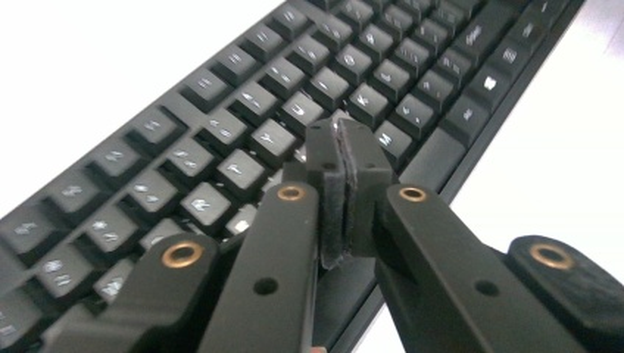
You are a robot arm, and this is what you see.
<question>If you measured straight from the spot at x=423, y=49 to the letter keys near x=270, y=138 with a ruler, what would you get in centimetres?</question>
<answer>Roughly 9 cm in a straight line.</answer>
<question>Report the depth value at the spot at x=15, y=272. Use centimetres.</question>
<answer>Its depth is about 11 cm.</answer>
<question>Distance of the spot at x=308, y=16 from the lens in centimetres?</question>
<answer>16 cm.</answer>
<question>depth of the letter keys near x=270, y=138
Use centimetres.</question>
<answer>13 cm or so.</answer>
<question>What depth would a depth sensor at the camera report for the spot at x=423, y=49 in centimetres?</question>
<answer>Close to 16 cm.</answer>
